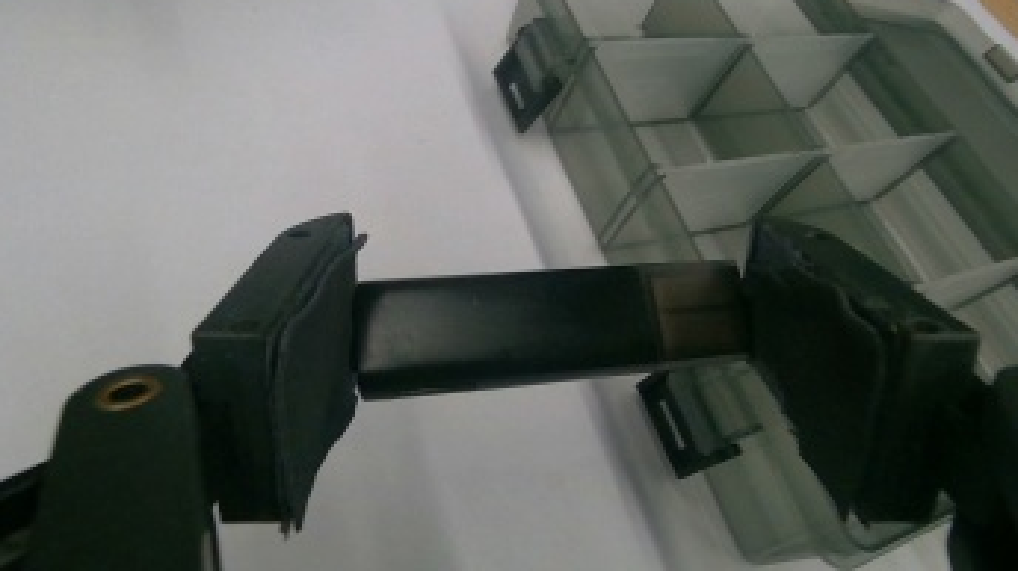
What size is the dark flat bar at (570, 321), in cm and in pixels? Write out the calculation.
Physical span ≈ 5.1 cm
Edge pixels: (357, 342), (740, 305)
Span in pixels = √((740 - 357)² + (342 - 305)²) = 385 px
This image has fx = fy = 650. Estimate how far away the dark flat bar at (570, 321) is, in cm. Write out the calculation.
Depth = focal length × physical span / span in pixels = 650 × 5.1 / 385 = 8.6 cm
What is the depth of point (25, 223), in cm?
16.3
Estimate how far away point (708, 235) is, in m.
0.22
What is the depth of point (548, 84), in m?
0.20
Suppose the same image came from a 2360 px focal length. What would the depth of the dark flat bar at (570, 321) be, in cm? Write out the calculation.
Depth = focal length × physical span / span in pixels = 2360 × 5.1 / 385 = 31.3 cm
